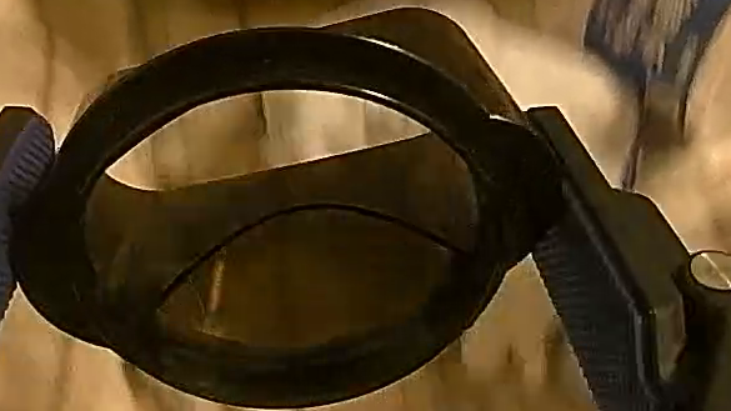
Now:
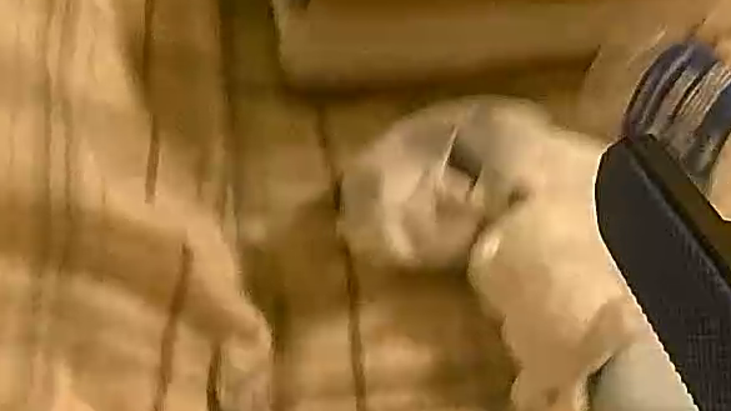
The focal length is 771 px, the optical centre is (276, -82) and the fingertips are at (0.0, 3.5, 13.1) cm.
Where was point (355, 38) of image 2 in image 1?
out of view
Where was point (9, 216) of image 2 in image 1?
out of view
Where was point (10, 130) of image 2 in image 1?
out of view
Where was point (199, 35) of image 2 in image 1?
out of view
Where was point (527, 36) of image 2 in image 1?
out of view
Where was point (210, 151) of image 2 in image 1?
[115, 66]
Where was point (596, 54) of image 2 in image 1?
out of view
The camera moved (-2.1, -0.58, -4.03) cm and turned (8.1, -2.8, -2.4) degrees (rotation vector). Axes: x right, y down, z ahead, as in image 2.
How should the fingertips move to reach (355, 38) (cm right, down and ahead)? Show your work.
Same point in image 1: out of view, so can't triangulate
Depth by eye ≈ 29.9 cm
Right of the camera = (x - centre x) · depth / focal length = (355 - 276) · 29.9 / 771 = 3.1 cm
Down from the camera = (y - centre y) · depth / focal length = (38 - (-82)) · 29.9 / 771 = 4.7 cm
From the fingertips = (right, down, depth) - fingertips = (3.1, 4.7, 29.9) - (0.0, 3.5, 13.1) = (3.1, 1.2, 16.8) cm
Between the fingers? no
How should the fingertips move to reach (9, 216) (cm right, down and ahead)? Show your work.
Same point in image 1: out of view, so can't triangulate
Depth by eye ≈ 24.2 cm
Right of the camera ≈ -9.3 cm
Down from the camera ≈ 10.3 cm
From the fingertips = (right, down, depth) - fingertips = (-9.3, 10.3, 24.2) - (0.0, 3.5, 13.1) = (-9.3, 6.8, 11.1) cm
Between the fingers? no
